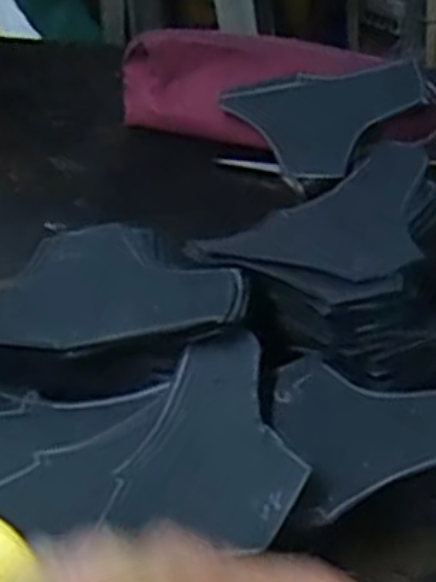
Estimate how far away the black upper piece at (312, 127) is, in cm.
61.8
